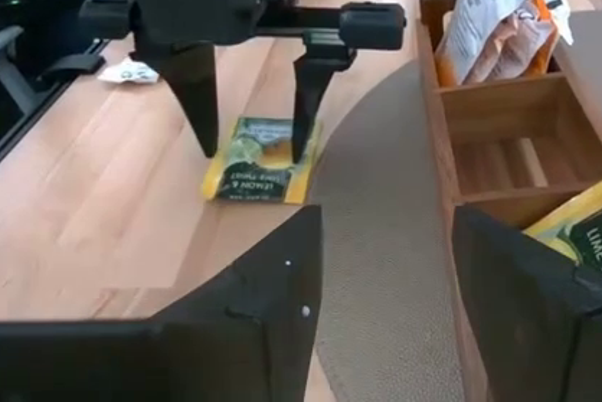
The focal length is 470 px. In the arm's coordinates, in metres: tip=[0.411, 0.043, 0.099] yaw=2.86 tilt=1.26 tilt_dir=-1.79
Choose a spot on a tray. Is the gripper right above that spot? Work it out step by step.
Tray: at (526, 136)
Where the gripper would land: below the picture
Gap right in the picture ~ 0.074 m
Gap up in the picture ~ 0.137 m
Picture right, in the arm's axes = (cos(yaw), sin(yaw)) = (cos(2.86), sin(2.86)) = (-0.961, 0.278)
Picture up, in the arm's axes = (-sin(yaw), cos(yaw)) = (-0.278, -0.961)
Move = gap right * picture right + gap up * picture up = 0.074 * (-0.961, 0.278) + 0.137 * (-0.278, -0.961) = (-0.109, -0.111) m
New position = tip + move = (0.411, 0.043) + (-0.109, -0.111) = (0.302, -0.068) m
Distance to move = sqrt((-0.109)**2 + (-0.111)**2) = 0.156 m
Lined up (within 0.02 m)? 0.156 >= 0.02, so no
